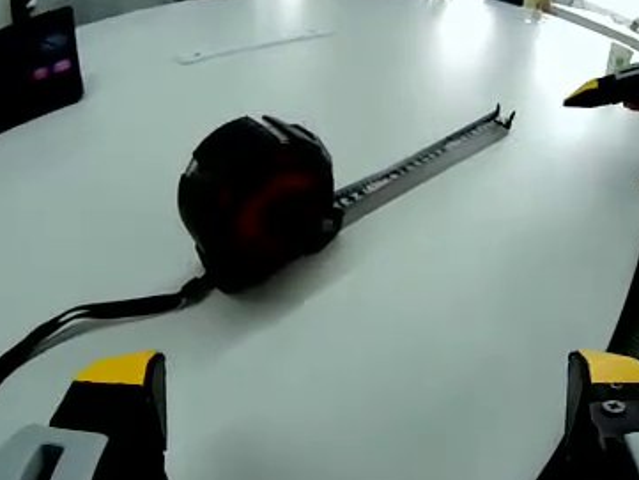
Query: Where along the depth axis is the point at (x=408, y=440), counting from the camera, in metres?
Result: 0.159 m
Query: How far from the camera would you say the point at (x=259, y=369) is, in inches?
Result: 7.4 in
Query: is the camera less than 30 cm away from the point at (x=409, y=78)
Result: nope
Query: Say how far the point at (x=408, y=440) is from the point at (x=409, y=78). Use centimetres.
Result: 46.4 cm
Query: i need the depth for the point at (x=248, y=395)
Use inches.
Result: 7.0 in
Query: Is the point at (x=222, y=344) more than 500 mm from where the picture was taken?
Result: nope
